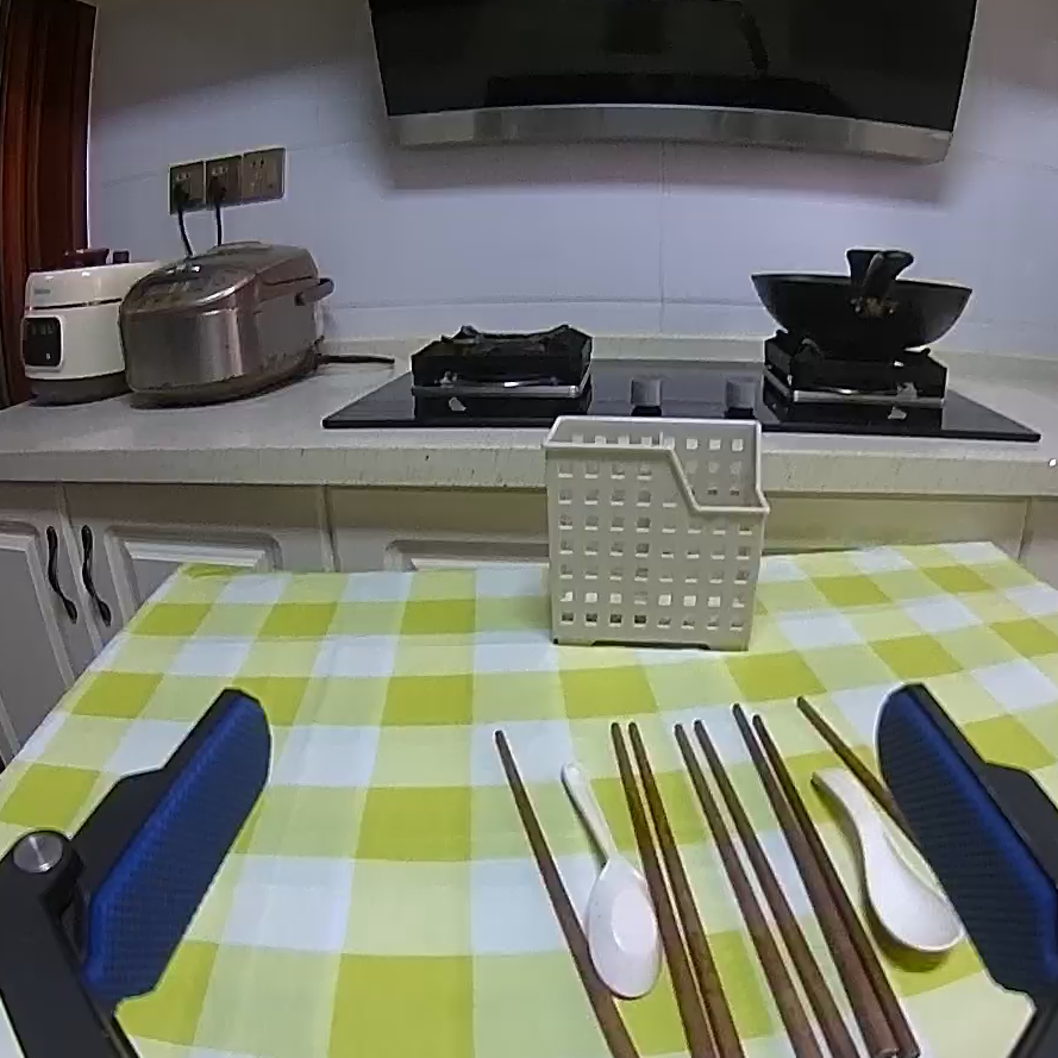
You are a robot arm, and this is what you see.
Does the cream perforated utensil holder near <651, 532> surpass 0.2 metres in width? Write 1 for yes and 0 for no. 0
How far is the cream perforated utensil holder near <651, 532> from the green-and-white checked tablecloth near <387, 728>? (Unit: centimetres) 21.1 centimetres
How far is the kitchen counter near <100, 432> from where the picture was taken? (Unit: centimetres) 79.5 centimetres
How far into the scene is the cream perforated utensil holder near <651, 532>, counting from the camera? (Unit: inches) 19.0 inches
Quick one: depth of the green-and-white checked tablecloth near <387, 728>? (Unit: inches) 16.4 inches
